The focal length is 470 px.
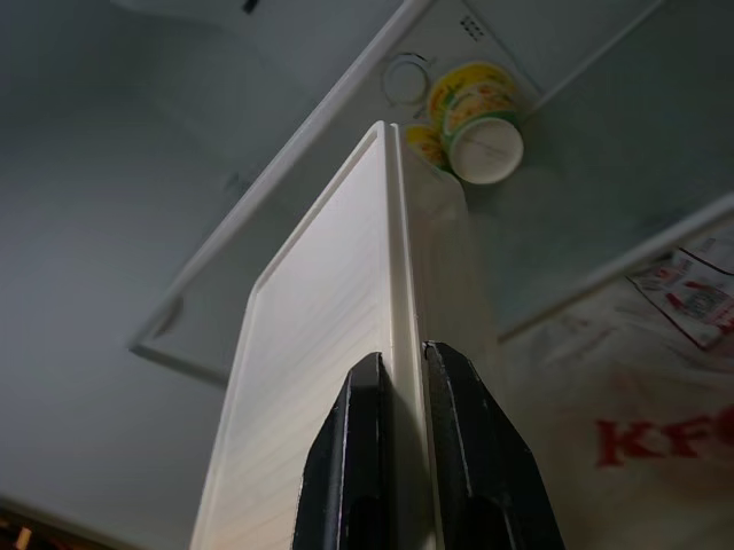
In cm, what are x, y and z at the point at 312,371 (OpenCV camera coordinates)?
(-2.0, 3.7, 17.4)

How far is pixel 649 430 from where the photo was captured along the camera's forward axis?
0.323 meters

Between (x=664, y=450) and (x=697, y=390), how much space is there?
0.155ft

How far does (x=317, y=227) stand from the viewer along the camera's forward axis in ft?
0.802

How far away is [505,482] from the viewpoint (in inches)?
2.64

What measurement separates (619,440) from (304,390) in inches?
10.76

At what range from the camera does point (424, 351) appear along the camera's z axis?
0.355ft

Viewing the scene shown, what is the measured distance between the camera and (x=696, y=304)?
0.345m

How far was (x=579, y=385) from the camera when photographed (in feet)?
1.213

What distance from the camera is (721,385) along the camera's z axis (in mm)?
305

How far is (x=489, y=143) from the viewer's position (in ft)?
1.263

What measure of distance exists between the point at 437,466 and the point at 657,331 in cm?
34.3

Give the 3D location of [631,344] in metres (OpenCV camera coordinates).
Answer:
(0.207, 0.056, 0.357)

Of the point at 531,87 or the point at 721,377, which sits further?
the point at 531,87

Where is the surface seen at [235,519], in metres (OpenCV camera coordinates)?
(-0.053, 0.100, 0.187)

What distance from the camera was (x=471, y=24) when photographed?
424 millimetres

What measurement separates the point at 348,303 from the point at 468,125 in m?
0.273

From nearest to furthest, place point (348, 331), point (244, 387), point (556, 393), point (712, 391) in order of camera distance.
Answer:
1. point (348, 331)
2. point (244, 387)
3. point (712, 391)
4. point (556, 393)

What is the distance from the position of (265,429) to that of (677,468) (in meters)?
0.282

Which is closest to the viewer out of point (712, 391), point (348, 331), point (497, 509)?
point (497, 509)

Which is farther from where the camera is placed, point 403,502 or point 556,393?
point 556,393

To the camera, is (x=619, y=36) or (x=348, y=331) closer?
(x=348, y=331)
